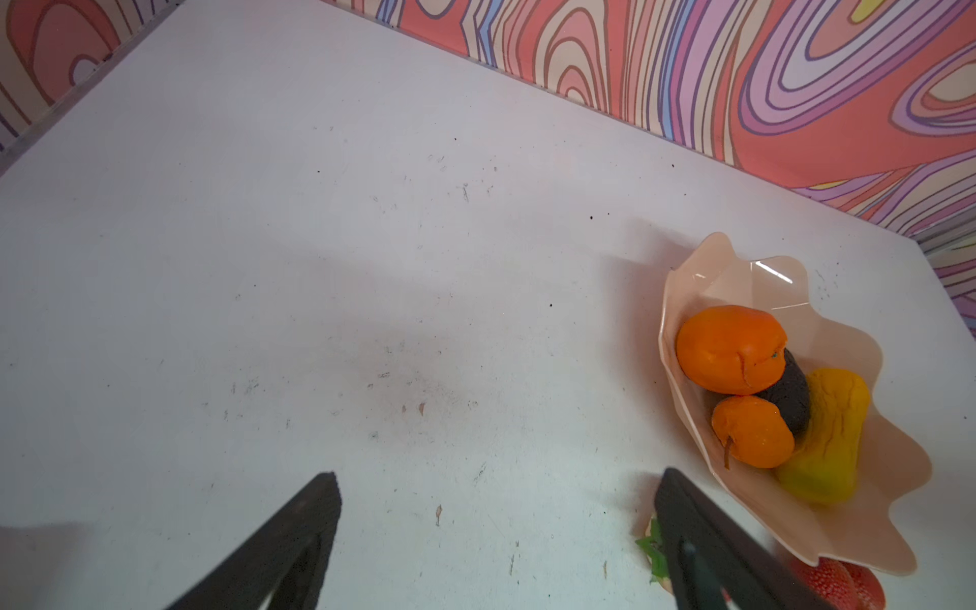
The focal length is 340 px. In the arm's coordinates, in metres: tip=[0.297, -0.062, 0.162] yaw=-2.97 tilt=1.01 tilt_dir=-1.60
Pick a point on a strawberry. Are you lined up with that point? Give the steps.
Strawberry: at (869, 589)
Spot straight below the gripper: (413, 503)
Gap right in the image ≈ 0.334 m
Gap up in the image ≈ -0.054 m
Image right, in the arm's axes = (cos(yaw), sin(yaw)) = (cos(-2.97), sin(-2.97)) = (-0.985, -0.171)
Image up, in the arm's axes = (-sin(yaw), cos(yaw)) = (0.171, -0.985)
Move = gap right × image right + gap up × image up = 0.334 × (-0.985, -0.171) + (-0.054) × (0.171, -0.985) = (-0.338, -0.004) m
Target = tip + move = (0.297, -0.062) + (-0.338, -0.004) = (-0.041, -0.066) m
Length of the move = √((-0.338)² + (-0.004)²) = 0.338 m
Lined up (within 0.02 m)? 0.338 ≥ 0.02, so no
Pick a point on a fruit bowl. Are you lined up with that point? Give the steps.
Fruit bowl: at (849, 532)
Spot straight below the gripper: (413, 503)
Gap right in the image ≈ 0.310 m
Gap up in the image ≈ -0.019 m
Image right, in the arm's axes = (cos(yaw), sin(yaw)) = (cos(-2.97), sin(-2.97)) = (-0.985, -0.171)
Image up, in the arm's axes = (-sin(yaw), cos(yaw)) = (0.171, -0.985)
Move = gap right × image right + gap up × image up = 0.310 × (-0.985, -0.171) + (-0.019) × (0.171, -0.985) = (-0.309, -0.034) m
Target = tip + move = (0.297, -0.062) + (-0.309, -0.034) = (-0.012, -0.096) m
Length of the move = √((-0.309)² + (-0.034)²) = 0.311 m
Lined up (within 0.02 m)? 0.311 ≥ 0.02, so no
